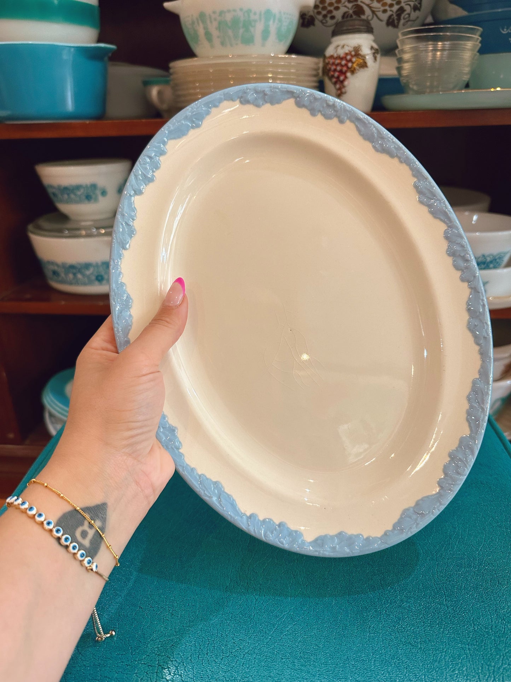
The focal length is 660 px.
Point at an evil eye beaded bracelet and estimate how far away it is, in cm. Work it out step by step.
Position in the image: (69, 548)
Opposite edges: (15, 495), (114, 633)
Apparent span = √((114 − 15)² + (633 − 495)²) = 170 px
Actual span ≈ 8.6 cm
Distance = focal length × actual span / apparent span = 660 × 8.6 / 170 = 33.4 cm
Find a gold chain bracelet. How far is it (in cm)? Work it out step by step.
Position in the image: (79, 511)
Opposite edges: (33, 478), (119, 564)
Apparent span = √((119 − 33)² + (564 − 478)²) = 122 px
Actual span ≈ 6.3 cm
Distance = focal length × actual span / apparent span = 660 × 6.3 / 122 = 34.1 cm
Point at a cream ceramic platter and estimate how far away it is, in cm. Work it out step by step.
Position in the image: (305, 320)
Opposite edges: (223, 91), (387, 545)
Apparent span = √((387 − 223)² + (545 − 91)²) = 483 px
Actual span ≈ 28.3 cm
Distance = focal length × actual span / apparent span = 660 × 28.3 / 483 = 38.7 cm
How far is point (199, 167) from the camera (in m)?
0.387
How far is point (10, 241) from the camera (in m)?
0.566
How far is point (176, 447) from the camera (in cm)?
38.3
